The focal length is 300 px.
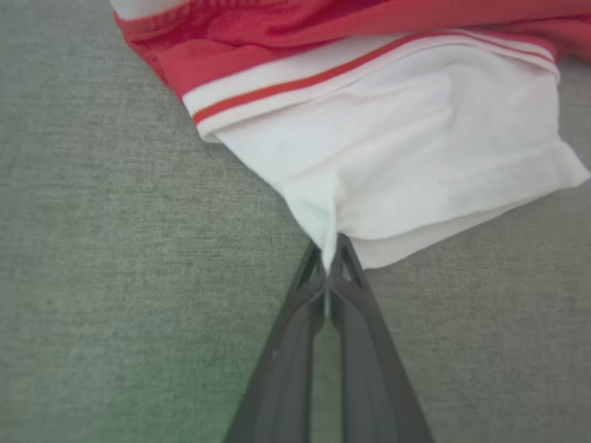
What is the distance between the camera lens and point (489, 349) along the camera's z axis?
0.316 ft

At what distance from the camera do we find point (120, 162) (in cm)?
11.1

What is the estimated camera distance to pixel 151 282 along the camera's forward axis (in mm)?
99

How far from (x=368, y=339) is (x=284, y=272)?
0.144ft

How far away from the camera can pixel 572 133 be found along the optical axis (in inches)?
5.03

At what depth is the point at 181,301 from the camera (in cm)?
9.8

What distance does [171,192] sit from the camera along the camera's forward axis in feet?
0.356

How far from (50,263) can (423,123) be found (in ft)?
0.453

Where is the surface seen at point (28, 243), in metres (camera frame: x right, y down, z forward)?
(-0.087, 0.007, 0.102)

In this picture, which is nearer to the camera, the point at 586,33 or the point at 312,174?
the point at 312,174

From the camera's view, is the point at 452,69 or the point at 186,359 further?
the point at 452,69

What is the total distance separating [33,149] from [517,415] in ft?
0.639

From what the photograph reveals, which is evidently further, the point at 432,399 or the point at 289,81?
the point at 289,81

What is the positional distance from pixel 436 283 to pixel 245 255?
0.224 ft

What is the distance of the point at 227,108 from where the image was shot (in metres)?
0.109

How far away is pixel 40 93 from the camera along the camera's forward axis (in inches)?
4.73

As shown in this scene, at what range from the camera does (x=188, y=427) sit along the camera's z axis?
0.287 ft

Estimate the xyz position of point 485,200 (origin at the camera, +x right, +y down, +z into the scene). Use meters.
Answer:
(0.072, -0.008, 0.106)

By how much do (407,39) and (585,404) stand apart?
0.520ft

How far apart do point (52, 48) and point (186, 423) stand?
0.152 meters

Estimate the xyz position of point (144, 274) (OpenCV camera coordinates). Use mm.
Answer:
(-48, 17, 100)
